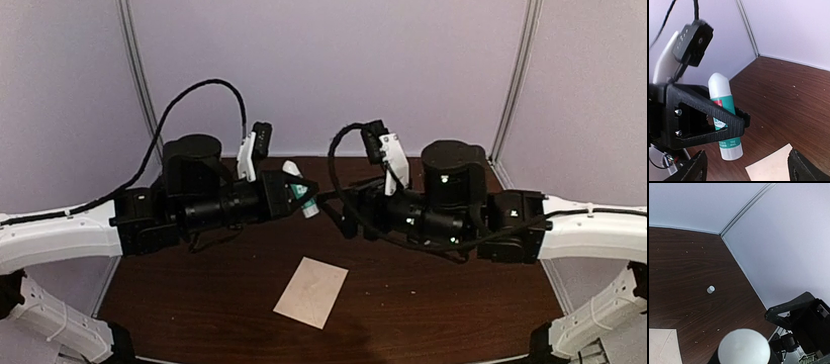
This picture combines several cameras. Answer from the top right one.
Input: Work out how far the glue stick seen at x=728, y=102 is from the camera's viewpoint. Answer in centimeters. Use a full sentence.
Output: The glue stick seen at x=728, y=102 sits 11.9 centimeters from the camera.
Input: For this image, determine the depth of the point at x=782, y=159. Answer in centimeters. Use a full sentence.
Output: The distance from the camera to the point at x=782, y=159 is 33.6 centimeters.
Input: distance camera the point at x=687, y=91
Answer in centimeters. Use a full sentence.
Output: The camera is separated from the point at x=687, y=91 by 11.0 centimeters.
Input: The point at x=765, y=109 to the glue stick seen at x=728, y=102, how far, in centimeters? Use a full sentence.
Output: Taking depth into account, the point at x=765, y=109 and the glue stick seen at x=728, y=102 are 41.0 centimeters apart.
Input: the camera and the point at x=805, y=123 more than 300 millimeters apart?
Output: yep
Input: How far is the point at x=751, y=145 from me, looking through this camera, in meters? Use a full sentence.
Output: The point at x=751, y=145 lies at roughly 0.413 meters from the camera.
